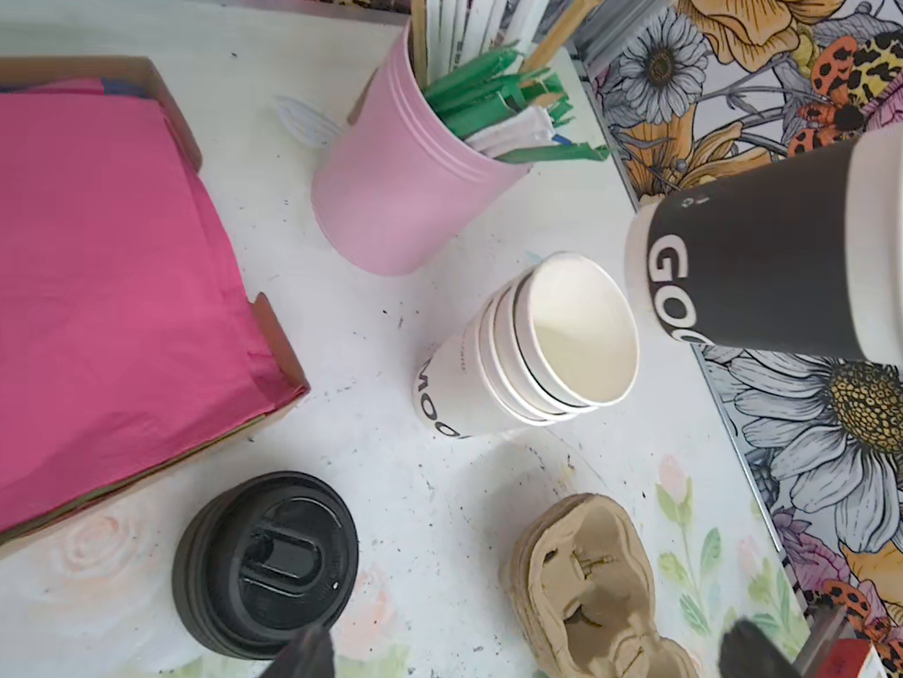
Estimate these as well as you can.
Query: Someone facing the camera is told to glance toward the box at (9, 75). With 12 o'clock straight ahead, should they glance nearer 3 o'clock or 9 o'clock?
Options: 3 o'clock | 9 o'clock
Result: 3 o'clock
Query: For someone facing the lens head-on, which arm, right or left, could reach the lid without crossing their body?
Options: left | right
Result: right
